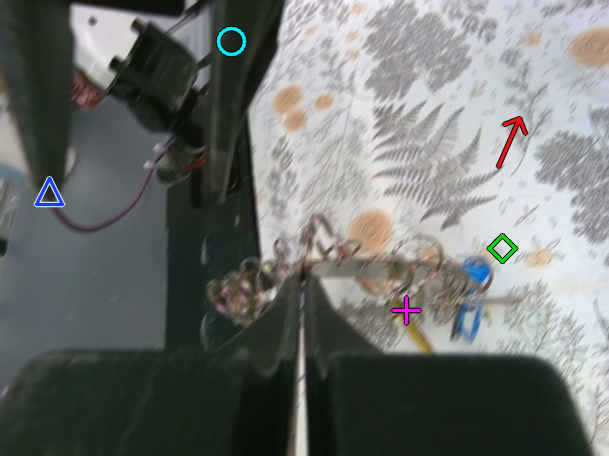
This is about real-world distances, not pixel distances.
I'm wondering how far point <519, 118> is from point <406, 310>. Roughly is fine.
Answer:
0.19 m
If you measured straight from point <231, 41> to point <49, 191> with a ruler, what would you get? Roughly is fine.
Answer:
0.06 m
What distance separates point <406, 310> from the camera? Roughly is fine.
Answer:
0.30 m
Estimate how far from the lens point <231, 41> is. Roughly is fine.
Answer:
0.10 m
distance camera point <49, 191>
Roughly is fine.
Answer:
0.11 m
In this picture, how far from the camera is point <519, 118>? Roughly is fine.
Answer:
0.32 m
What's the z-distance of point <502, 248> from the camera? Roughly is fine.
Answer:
0.29 m
